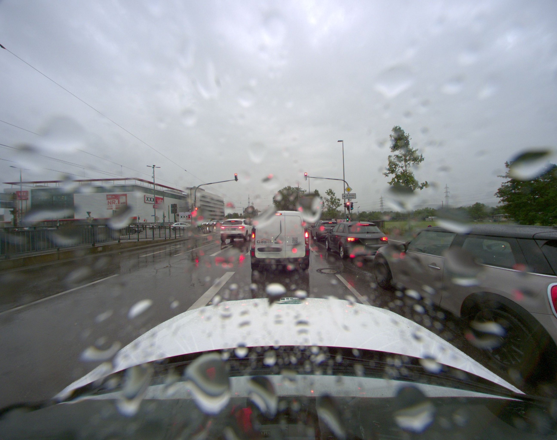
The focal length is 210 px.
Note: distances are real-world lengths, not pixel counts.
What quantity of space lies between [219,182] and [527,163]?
4112 cm

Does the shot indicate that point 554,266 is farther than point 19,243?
No

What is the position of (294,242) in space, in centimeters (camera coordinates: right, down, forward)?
(36, 65, 588)

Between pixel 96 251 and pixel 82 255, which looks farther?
pixel 96 251

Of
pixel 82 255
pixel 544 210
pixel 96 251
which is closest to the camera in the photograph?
pixel 82 255

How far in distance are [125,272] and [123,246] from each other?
4.52 feet

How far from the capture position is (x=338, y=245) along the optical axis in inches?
293

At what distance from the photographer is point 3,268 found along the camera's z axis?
6185mm

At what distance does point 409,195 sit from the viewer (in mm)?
16501

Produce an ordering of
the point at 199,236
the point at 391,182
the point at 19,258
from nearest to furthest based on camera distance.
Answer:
the point at 19,258
the point at 391,182
the point at 199,236

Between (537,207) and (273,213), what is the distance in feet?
130

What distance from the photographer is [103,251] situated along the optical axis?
963 centimetres

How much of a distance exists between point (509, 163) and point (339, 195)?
91.4 feet

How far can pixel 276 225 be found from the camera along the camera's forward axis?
5908mm

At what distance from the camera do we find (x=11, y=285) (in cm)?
635

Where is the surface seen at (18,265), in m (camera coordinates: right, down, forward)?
(-8.28, 1.45, 6.55)

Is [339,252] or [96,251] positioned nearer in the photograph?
[339,252]

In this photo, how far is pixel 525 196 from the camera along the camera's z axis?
1094 inches

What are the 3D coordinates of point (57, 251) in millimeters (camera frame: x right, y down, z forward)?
(-8378, 1206, 7749)

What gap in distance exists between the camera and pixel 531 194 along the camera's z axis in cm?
2778

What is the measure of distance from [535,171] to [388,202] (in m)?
27.3

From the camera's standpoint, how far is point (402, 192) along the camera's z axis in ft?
53.5

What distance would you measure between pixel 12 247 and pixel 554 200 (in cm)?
4864
